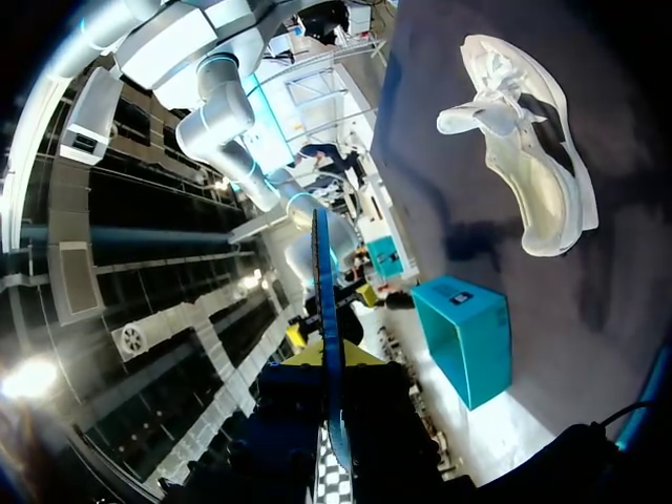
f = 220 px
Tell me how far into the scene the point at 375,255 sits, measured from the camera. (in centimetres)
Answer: 166.4cm
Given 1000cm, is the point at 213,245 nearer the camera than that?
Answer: yes
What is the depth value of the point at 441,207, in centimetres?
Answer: 56.8cm
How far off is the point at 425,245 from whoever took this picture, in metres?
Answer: 0.820m
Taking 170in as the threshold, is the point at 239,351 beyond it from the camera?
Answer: yes
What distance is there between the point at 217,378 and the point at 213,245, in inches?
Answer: 143.1in
